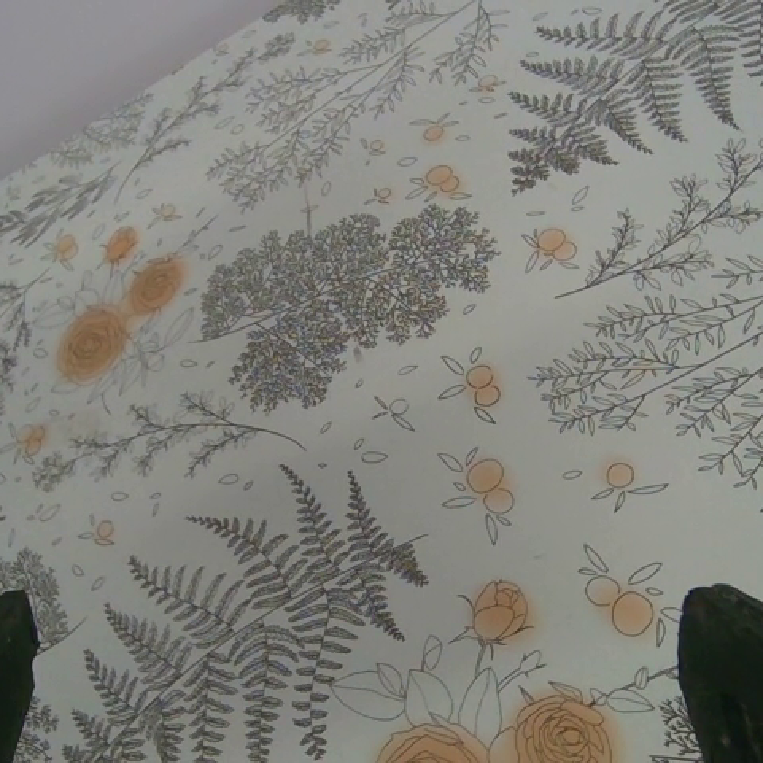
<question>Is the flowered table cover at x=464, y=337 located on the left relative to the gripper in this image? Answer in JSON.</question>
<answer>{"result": false}</answer>
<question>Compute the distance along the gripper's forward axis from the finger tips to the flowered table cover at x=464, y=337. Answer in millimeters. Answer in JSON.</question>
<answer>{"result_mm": 169}</answer>
